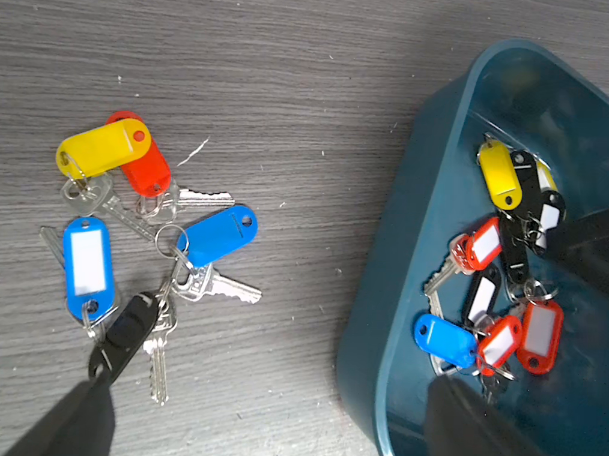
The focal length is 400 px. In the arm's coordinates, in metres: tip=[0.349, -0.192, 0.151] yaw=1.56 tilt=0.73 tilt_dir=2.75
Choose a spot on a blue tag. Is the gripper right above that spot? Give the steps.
Blue tag: at (221, 233)
Spot straight below the gripper: (181, 325)
Error right in the image ~ 0.019 m
Error up in the image ~ 0.047 m
Image right, in the arm's axes = (cos(yaw), sin(yaw)) = (cos(1.56), sin(1.56)) = (0.011, 1.000)
Image up, in the arm's axes = (-sin(yaw), cos(yaw)) = (-1.000, 0.011)
Move = error right * image right + error up * image up = 0.019 * (0.011, 1.000) + 0.047 * (-1.000, 0.011) = (-0.047, 0.020) m
Target = tip + move = (0.349, -0.192) + (-0.047, 0.020) = (0.302, -0.172) m
Length of the move = sqrt((-0.047)**2 + 0.020**2) = 0.051 m
Lined up (within 0.02 m)? 0.051 >= 0.02, so no
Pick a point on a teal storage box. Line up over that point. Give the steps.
Teal storage box: at (522, 98)
Spot straight below the gripper: (181, 325)
Error right in the image ~ 0.216 m
Error up in the image ~ 0.133 m
Image right, in the arm's axes = (cos(yaw), sin(yaw)) = (cos(1.56), sin(1.56)) = (0.011, 1.000)
Image up, in the arm's axes = (-sin(yaw), cos(yaw)) = (-1.000, 0.011)
Move = error right * image right + error up * image up = 0.216 * (0.011, 1.000) + 0.133 * (-1.000, 0.011) = (-0.131, 0.217) m
Target = tip + move = (0.349, -0.192) + (-0.131, 0.217) = (0.218, 0.025) m
Length of the move = sqrt((-0.131)**2 + 0.217**2) = 0.253 m
Already lined up (within 0.02 m)? 0.253 >= 0.02, so no
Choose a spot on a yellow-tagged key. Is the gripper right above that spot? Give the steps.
Yellow-tagged key: at (117, 143)
Spot straight below the gripper: (181, 325)
Error right in the image ~ -0.040 m
Error up in the image ~ 0.090 m
Image right, in the arm's axes = (cos(yaw), sin(yaw)) = (cos(1.56), sin(1.56)) = (0.011, 1.000)
Image up, in the arm's axes = (-sin(yaw), cos(yaw)) = (-1.000, 0.011)
Move = error right * image right + error up * image up = -0.040 * (0.011, 1.000) + 0.090 * (-1.000, 0.011) = (-0.090, -0.039) m
Target = tip + move = (0.349, -0.192) + (-0.090, -0.039) = (0.259, -0.231) m
Length of the move = sqrt((-0.090)**2 + (-0.039)**2) = 0.098 m
Lined up (within 0.02 m)? 0.098 >= 0.02, so no
